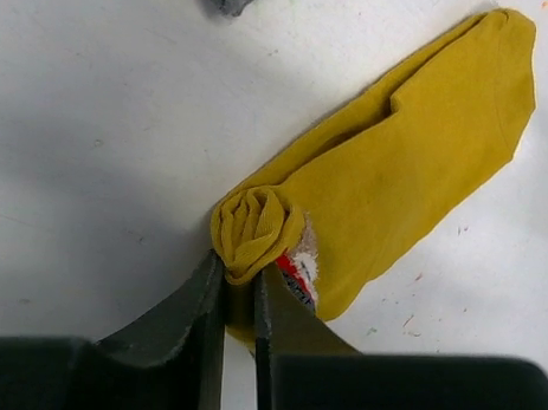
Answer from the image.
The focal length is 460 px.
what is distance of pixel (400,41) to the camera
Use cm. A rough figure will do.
It's 18 centimetres away.

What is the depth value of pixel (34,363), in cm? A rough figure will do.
3 centimetres, roughly.

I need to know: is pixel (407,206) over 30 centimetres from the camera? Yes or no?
No

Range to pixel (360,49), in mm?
It's roughly 169 millimetres from the lens.

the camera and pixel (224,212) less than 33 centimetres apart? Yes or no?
Yes

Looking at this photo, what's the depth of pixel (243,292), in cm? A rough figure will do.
Roughly 14 centimetres.

